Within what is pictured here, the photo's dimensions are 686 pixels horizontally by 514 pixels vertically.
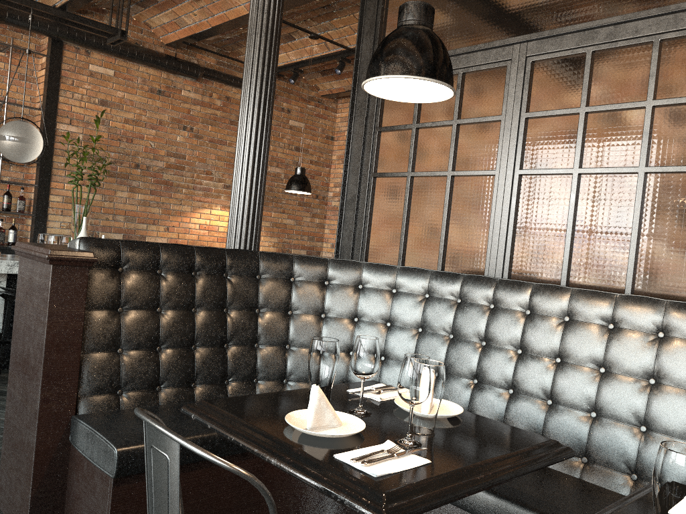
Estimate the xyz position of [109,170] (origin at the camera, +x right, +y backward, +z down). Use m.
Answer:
(-2.73, -6.95, -1.01)

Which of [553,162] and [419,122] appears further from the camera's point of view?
[419,122]

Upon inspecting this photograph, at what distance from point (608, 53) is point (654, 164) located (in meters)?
0.61

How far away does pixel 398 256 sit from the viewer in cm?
372

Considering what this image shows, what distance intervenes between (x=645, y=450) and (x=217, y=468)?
160 centimetres

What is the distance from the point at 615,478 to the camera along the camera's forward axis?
2.16 meters

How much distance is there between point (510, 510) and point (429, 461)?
2.08 feet

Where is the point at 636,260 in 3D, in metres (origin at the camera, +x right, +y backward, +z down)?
(1.34, -2.71, 0.02)

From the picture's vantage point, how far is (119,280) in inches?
101

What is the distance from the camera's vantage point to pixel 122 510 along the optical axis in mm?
2106

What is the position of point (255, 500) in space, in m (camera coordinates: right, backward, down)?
(-0.37, -2.51, 1.03)

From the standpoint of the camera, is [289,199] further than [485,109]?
Yes

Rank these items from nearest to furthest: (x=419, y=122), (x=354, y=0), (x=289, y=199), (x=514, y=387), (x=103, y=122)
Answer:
1. (x=514, y=387)
2. (x=419, y=122)
3. (x=354, y=0)
4. (x=103, y=122)
5. (x=289, y=199)

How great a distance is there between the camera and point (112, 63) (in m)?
6.86

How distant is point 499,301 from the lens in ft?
8.80

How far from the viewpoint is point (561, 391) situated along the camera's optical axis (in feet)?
7.79

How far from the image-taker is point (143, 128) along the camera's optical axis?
7.19 meters

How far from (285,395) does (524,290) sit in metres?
1.20

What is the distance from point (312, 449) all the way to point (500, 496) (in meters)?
0.83

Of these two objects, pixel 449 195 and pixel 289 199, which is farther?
pixel 289 199

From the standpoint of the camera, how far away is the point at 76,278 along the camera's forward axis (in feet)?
7.66

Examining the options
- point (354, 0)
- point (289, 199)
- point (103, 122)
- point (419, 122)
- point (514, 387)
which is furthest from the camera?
point (289, 199)

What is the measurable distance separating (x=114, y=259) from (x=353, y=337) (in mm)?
1219
